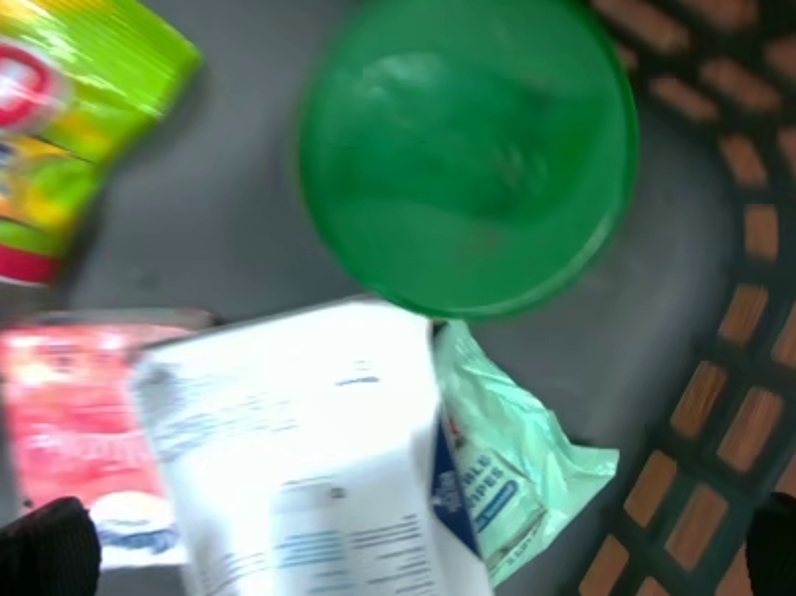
A list sorted from nearest to farthest from the camera puts the teal pack before the green lid. Is that order wrong or correct? Return JSON.
Answer: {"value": "wrong"}
Suppose a depth sensor's output is colored so far things are bright and near things are dark. Which of the teal pack or the green lid shows up brighter? Return JSON.
Answer: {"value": "the teal pack"}
